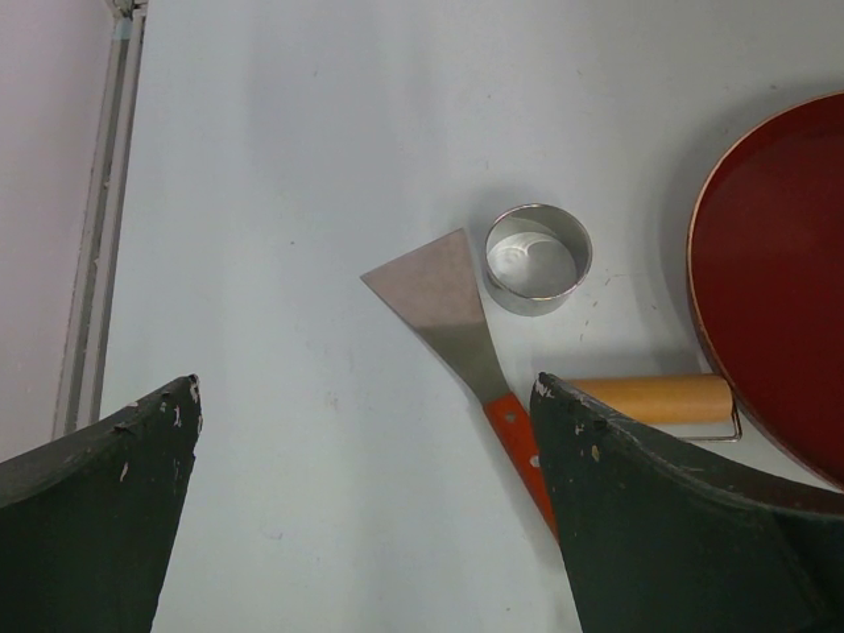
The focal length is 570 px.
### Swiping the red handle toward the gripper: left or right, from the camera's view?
left

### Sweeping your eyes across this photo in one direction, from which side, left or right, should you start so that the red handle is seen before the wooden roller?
left

